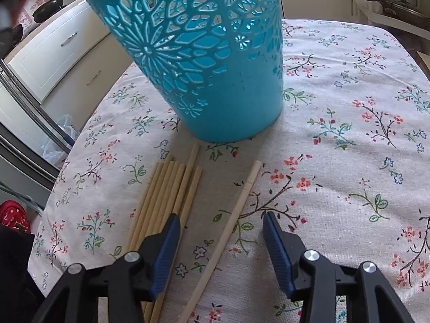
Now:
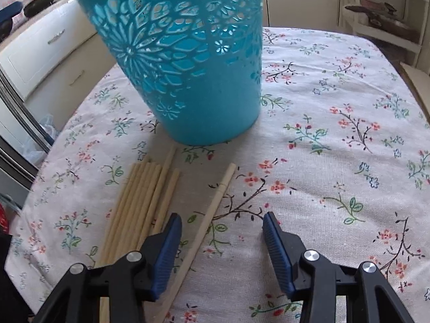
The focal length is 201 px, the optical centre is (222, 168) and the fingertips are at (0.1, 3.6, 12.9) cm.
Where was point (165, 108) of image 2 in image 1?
[186, 106]
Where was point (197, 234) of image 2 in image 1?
[223, 233]
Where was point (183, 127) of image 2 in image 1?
[206, 124]
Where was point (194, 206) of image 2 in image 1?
[219, 205]
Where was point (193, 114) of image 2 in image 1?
[216, 111]
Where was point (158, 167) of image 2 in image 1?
[182, 166]
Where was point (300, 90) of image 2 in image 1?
[321, 83]
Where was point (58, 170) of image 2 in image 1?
[79, 170]
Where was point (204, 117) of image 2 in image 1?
[227, 114]
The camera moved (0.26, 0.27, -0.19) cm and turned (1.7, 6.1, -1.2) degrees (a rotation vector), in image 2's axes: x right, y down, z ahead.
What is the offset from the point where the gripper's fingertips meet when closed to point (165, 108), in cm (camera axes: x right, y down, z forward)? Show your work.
Same point in image 1: (186, 106)
Lens distortion: small
Without the rotation = (186, 106) rotated by (-1.7, -6.1, 1.2) degrees = (165, 110)
Disparity in y = 110 − 108 = 2 px, too small to triangulate
Depth by eye ≈ 13.5 cm
Right of the camera ≈ -4.1 cm
Down from the camera ≈ -4.3 cm
Offset = (right, down, depth) − fingertips = (-4.1, -4.3, 13.5) − (0.1, 3.6, 12.9) = (-4.2, -7.9, 0.6) cm
If I closed now, would that point be between the fingertips? no
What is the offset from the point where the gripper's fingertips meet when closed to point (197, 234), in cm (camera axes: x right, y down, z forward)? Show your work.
Same point in image 1: (223, 233)
Lens distortion: small
Without the rotation = (223, 233) rotated by (-1.7, -6.1, 1.2) degrees = (200, 240)
Disparity in y = 240 − 234 = 6 px, too small to triangulate
Depth by eye ≈ 12.9 cm
Right of the camera ≈ -1.7 cm
Down from the camera ≈ 4.4 cm
Offset = (right, down, depth) − fingertips = (-1.7, 4.4, 12.9) − (0.1, 3.6, 12.9) = (-1.8, 0.8, 0.0) cm
If I closed now, would that point be between the fingertips? yes
